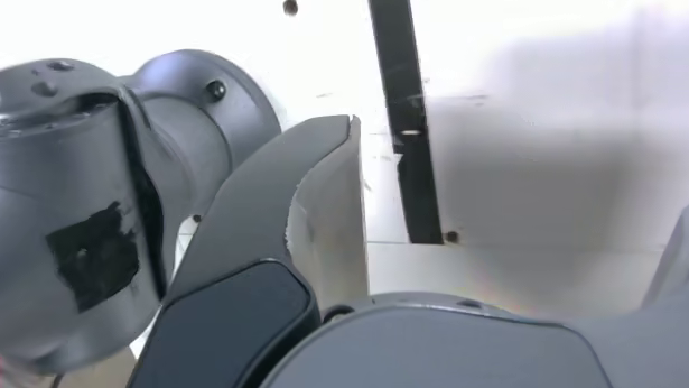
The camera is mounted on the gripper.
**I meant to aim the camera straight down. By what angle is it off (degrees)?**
Approximately 35 deg

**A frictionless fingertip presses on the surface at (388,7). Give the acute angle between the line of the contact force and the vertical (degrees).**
Approximately 0 deg

